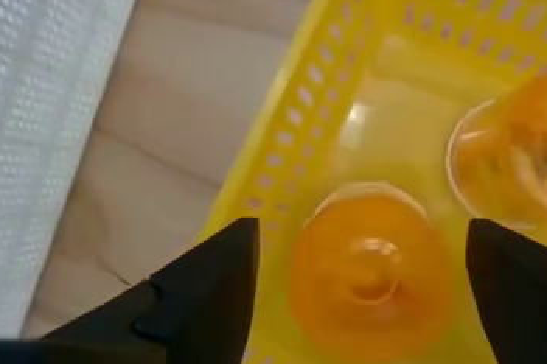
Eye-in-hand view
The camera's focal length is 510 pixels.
Q: Figure out the distance from the fingertips to the small yellow basket at column 331, row 87.
1. 11.0 centimetres
2. 2.6 centimetres
3. 6.8 centimetres
4. 4.2 centimetres
A: 3
